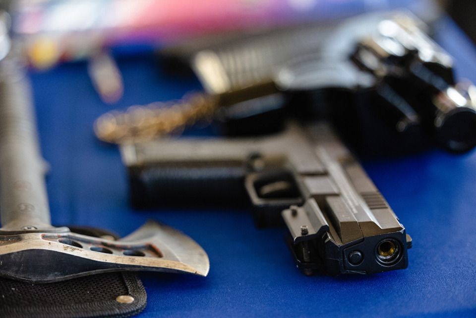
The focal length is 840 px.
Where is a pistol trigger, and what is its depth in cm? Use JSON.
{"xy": [276, 190], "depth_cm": 49.8}
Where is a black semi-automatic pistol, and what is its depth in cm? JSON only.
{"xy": [283, 186], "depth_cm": 50.1}
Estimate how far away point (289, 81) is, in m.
0.582
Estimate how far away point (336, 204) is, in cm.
45.8
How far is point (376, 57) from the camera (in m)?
0.533
